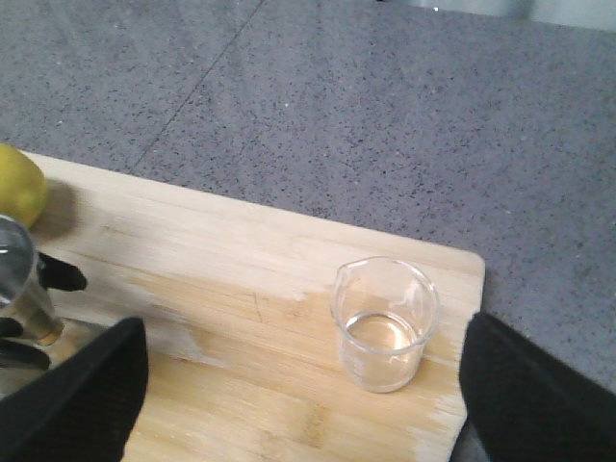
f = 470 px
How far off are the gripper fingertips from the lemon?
25.4 centimeters

